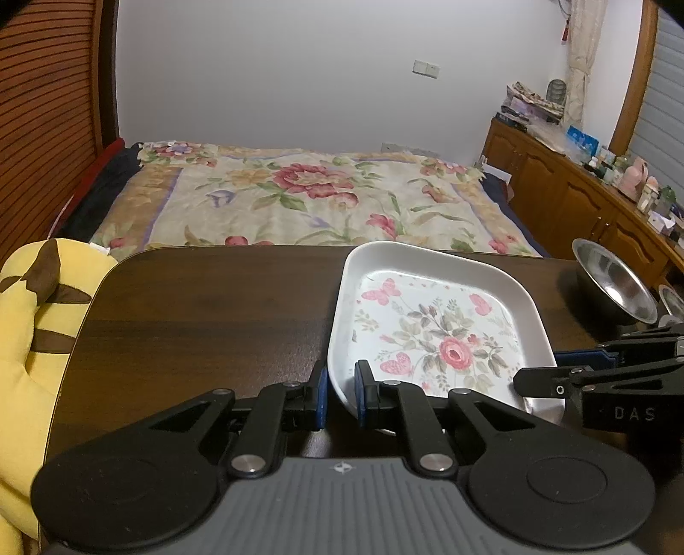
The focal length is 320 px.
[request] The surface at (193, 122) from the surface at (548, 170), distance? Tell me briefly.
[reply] roughly 2.10 meters
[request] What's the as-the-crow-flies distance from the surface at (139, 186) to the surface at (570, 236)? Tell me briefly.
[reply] Around 1.85 meters, point to point.
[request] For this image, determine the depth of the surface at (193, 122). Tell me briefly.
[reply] It's about 1.57 meters away.
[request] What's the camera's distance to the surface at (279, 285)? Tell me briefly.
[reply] Depth: 0.22 meters.
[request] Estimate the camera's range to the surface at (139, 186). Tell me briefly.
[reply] The depth is 0.74 meters.
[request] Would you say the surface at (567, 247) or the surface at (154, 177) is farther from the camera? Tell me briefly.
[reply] That would be the surface at (567, 247).
